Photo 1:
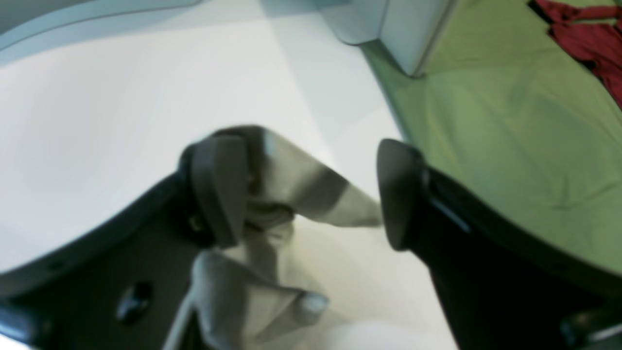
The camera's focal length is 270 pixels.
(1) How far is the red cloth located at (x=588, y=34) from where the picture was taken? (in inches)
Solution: 19.5 in
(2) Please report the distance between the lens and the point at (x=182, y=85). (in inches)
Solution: 14.8 in
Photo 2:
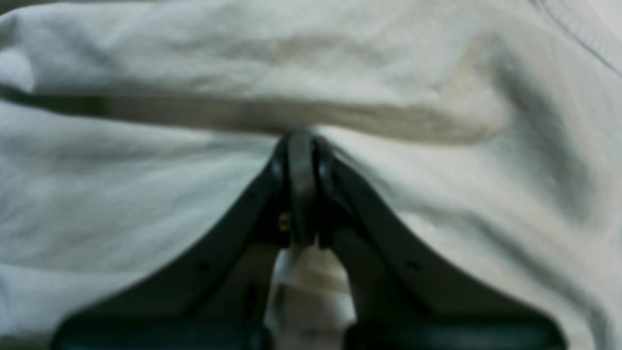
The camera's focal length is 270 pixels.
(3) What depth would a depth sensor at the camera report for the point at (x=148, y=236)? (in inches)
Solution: 4.4 in
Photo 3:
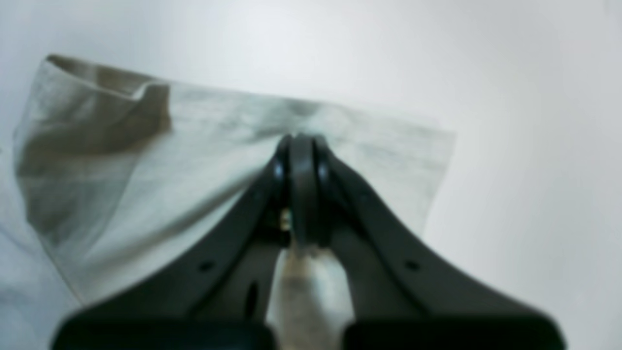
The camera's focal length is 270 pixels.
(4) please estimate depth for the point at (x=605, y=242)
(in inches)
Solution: 4.5 in
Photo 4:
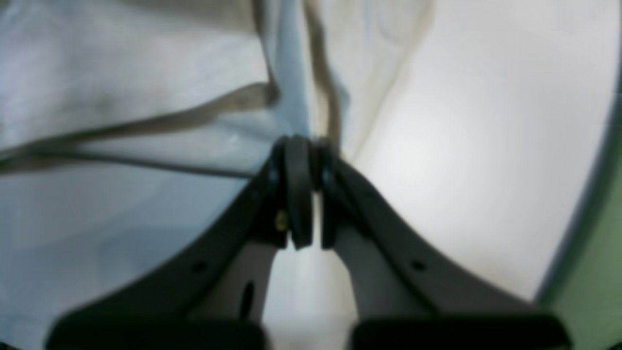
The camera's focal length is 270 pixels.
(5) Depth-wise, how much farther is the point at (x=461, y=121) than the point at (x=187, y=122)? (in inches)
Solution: 0.9 in
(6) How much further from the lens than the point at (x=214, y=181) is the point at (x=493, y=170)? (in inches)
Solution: 1.0 in
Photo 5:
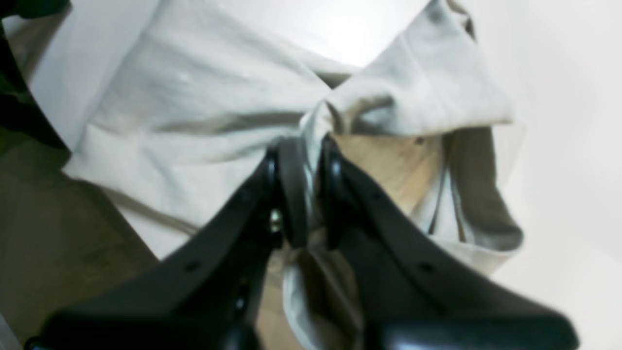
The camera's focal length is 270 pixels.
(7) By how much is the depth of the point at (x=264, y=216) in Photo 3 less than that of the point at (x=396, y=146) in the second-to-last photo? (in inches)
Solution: 2.0 in
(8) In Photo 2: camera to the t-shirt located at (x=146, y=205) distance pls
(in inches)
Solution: 4.4 in
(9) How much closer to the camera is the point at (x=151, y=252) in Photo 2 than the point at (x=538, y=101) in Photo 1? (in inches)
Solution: 11.4 in
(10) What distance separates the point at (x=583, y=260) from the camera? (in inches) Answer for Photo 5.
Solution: 8.8 in
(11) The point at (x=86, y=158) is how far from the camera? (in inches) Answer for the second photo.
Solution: 4.4 in
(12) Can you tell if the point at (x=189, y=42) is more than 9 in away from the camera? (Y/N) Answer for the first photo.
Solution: Y
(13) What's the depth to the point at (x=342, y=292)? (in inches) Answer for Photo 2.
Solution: 4.3 in
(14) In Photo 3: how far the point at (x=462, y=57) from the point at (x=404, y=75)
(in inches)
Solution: 1.0 in
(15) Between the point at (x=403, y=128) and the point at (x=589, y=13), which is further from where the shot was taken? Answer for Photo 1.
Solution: The point at (x=589, y=13)
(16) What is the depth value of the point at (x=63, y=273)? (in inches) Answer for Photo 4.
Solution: 4.8 in
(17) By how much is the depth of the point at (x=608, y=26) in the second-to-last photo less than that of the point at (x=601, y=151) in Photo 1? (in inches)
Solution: 9.4 in
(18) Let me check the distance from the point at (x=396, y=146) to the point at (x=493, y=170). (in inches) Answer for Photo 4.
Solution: 2.2 in
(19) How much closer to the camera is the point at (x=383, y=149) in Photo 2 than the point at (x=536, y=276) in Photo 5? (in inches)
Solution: 4.1 in
